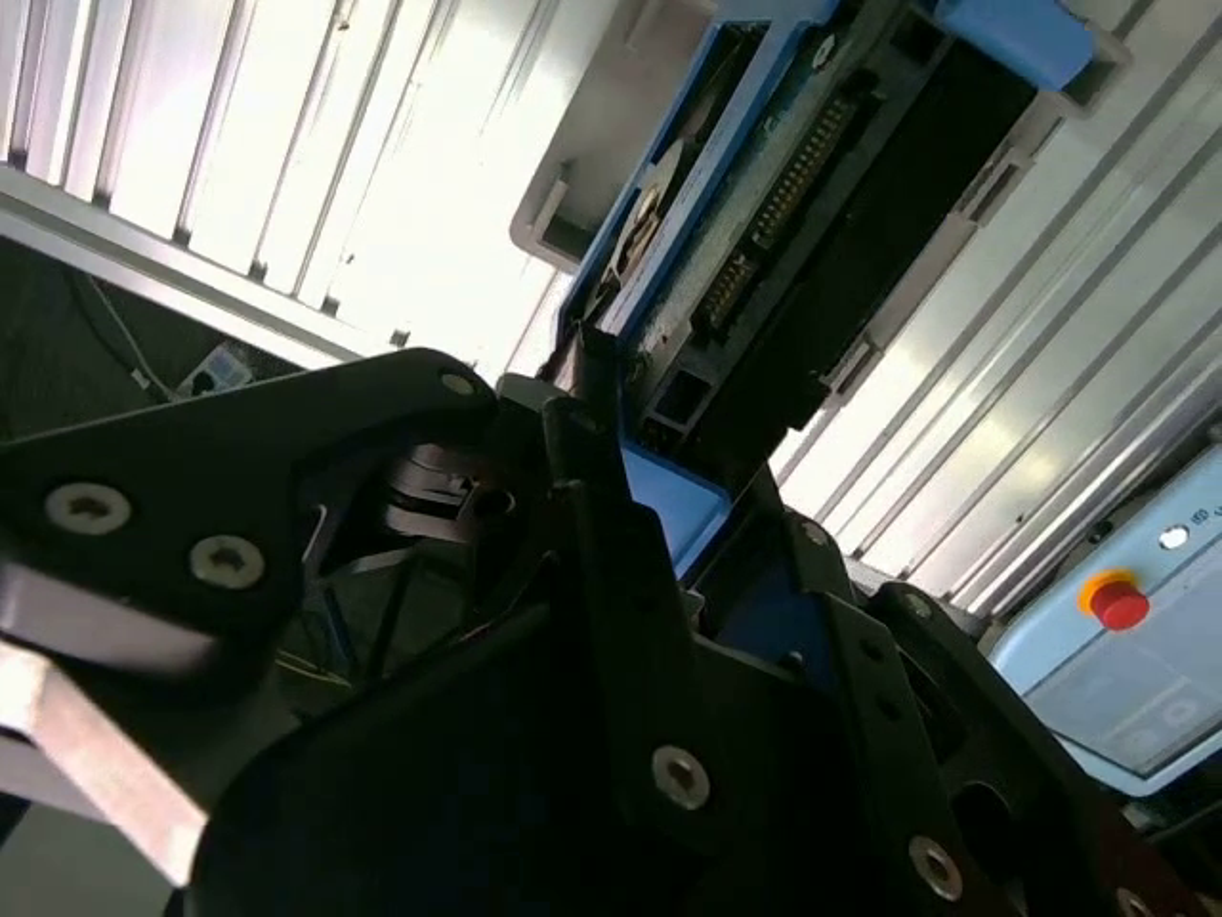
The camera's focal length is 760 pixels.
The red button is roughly 0.029 meters across.
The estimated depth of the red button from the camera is 0.448 meters.
